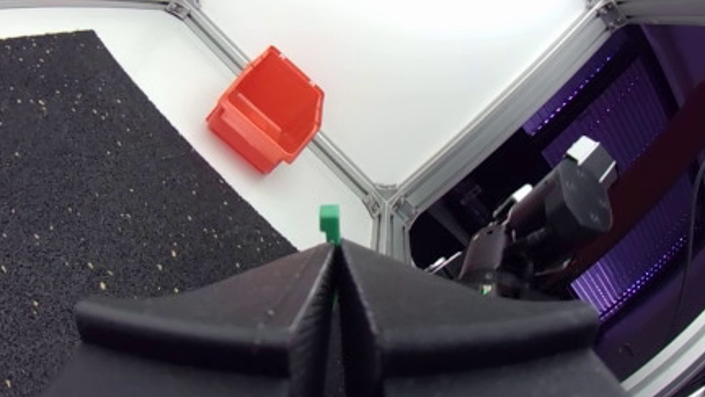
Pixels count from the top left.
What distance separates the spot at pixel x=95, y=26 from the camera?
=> 43.7 cm
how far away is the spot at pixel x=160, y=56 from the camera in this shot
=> 55.4 cm
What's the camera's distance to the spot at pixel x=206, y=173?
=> 45.0 cm
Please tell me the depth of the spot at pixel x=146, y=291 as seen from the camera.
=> 27.7 cm
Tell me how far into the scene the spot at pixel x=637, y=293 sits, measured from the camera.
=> 271.8 cm
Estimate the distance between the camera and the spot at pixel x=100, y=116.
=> 34.3 cm
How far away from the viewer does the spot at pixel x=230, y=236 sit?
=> 41.6 cm
